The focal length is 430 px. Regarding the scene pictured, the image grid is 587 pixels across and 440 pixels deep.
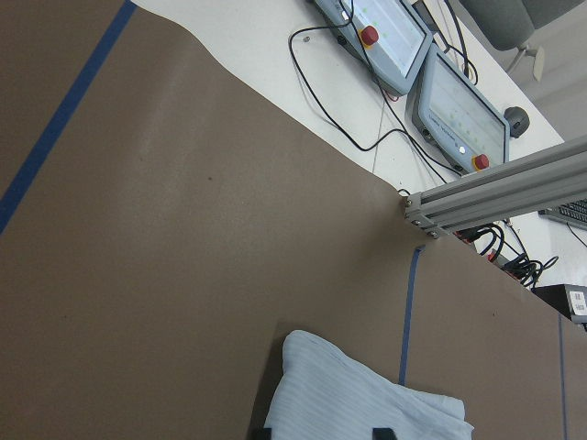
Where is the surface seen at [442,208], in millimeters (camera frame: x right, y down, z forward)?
(171, -16, 491)

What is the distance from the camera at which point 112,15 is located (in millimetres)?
353

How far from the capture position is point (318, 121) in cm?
63.8

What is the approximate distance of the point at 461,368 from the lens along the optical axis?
0.53 meters

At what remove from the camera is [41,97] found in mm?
303

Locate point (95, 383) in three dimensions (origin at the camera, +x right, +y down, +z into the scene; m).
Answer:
(-0.130, 0.106, 0.280)

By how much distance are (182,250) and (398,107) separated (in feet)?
1.88

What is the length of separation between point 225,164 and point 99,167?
0.11 metres

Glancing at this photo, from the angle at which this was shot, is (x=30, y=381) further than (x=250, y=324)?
No

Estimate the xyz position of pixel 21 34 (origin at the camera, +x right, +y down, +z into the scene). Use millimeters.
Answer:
(-196, -136, 305)

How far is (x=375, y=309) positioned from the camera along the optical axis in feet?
1.51

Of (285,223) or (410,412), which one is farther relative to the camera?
(410,412)

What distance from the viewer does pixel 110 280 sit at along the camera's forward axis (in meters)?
0.30

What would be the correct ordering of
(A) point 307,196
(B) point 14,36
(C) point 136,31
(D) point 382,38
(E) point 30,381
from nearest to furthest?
(E) point 30,381 < (B) point 14,36 < (C) point 136,31 < (A) point 307,196 < (D) point 382,38

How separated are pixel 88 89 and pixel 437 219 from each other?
393 mm

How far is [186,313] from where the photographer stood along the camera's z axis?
1.083 feet

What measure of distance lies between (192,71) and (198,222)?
5.59 inches

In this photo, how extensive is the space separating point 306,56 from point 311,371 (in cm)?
47.7

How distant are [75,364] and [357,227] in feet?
1.00

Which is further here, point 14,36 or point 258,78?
point 258,78

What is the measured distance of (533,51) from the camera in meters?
1.88

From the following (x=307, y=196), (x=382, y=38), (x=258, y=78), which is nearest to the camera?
(x=307, y=196)

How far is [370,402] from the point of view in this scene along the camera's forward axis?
0.42 meters
